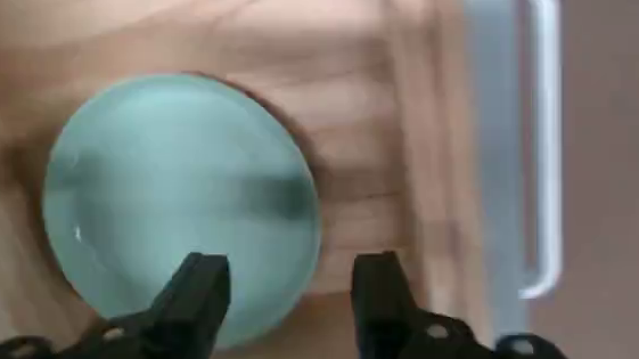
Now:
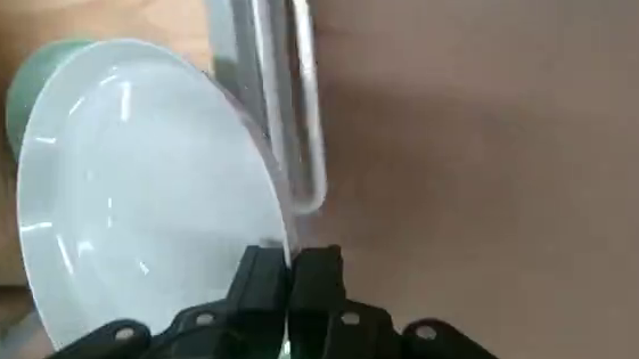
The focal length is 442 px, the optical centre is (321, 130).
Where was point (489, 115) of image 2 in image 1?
[613, 102]
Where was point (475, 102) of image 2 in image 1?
[597, 87]
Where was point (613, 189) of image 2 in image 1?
out of view
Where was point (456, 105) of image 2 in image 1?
[574, 94]
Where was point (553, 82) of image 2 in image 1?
out of view
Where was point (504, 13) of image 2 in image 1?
out of view
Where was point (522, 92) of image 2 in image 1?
out of view
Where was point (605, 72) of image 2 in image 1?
out of view
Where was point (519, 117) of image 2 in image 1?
out of view
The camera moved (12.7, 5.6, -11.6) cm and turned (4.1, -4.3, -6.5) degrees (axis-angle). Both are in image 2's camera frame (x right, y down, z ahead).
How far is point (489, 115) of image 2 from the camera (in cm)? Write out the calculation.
Match in image 1: (613, 102)
Lens distortion: small
With the camera's turn undone = (613, 102) rotated by (-4.1, 4.3, 6.5) degrees = (663, 170)
Shift in x = 663 - 489 = 174 px
Pixels from centre = 663 - 321 = 342 px
Depth = (focal length · move right - pixels from centre · move ahead) / shift = (442 · 12.7 - 342 · (-11.6)) / 174 = (5613.4 - (-3967.2)) / 174 = 9580.6 / 174 = 55.1 cm
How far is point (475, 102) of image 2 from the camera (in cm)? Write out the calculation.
Match in image 1: (597, 87)
Lens distortion: small
With the camera's turn undone = (597, 87) rotated by (-4.1, 4.3, 6.5) degrees = (646, 152)
Shift in x = 646 - 475 = 171 px
Pixels from centre = 646 - 321 = 325 px
Depth = (focal length · move right - pixels from centre · move ahead) / shift = (442 · 12.7 - 325 · (-11.6)) / 171 = (5613.4 - (-3770)) / 171 = 9383.4 / 171 = 54.9 cm
